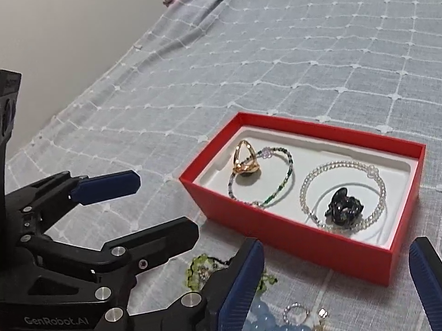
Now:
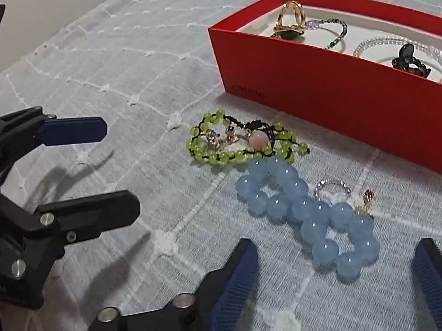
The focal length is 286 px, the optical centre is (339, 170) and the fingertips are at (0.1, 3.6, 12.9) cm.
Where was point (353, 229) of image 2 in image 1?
out of view
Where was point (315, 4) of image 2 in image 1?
[267, 127]
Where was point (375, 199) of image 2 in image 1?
[329, 316]
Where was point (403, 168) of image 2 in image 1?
[351, 287]
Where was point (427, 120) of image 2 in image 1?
[358, 258]
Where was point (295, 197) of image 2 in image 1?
[267, 327]
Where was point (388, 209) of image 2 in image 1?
[338, 325]
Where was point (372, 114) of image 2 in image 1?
[319, 251]
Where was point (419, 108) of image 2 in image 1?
[352, 254]
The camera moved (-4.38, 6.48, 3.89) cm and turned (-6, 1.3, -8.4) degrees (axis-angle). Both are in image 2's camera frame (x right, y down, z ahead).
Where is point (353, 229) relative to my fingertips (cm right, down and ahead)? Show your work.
Same point in image 1: out of view, so can't triangulate
Depth by eye ≈ 13.2 cm
Right of the camera = (x - centre x) · depth / focal length = (353 - 339) · 13.2 / 286 = 0.6 cm
Down from the camera = (y - centre y) · depth / focal length = (229 - 170) · 13.2 / 286 = 2.7 cm
From the fingertips = (right, down, depth) - fingertips = (0.6, 2.7, 13.2) - (0.1, 3.6, 12.9) = (0.5, -0.9, 0.3) cm
Between the fingers? maybe
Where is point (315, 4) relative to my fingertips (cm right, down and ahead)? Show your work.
Same point in image 1: (267, 127)
Lens distortion: too large to triangulate
Depth by eye ≈ 21.3 cm
Right of the camera ≈ -2.0 cm
Down from the camera ≈ -14.2 cm
From the fingertips = (right, down, depth) - fingertips = (-2.0, -14.2, 21.3) - (0.1, 3.6, 12.9) = (-2.1, -17.8, 8.4) cm
Between the fingers? no
